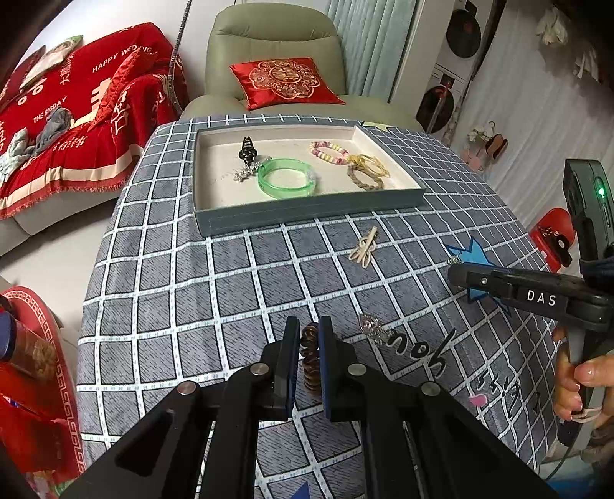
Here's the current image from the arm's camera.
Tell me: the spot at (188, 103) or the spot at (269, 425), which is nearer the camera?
The spot at (269, 425)

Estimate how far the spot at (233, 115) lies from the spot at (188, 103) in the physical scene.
About 47.4 inches

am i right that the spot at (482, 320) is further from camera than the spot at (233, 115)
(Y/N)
N

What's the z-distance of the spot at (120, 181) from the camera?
About 25.7 inches

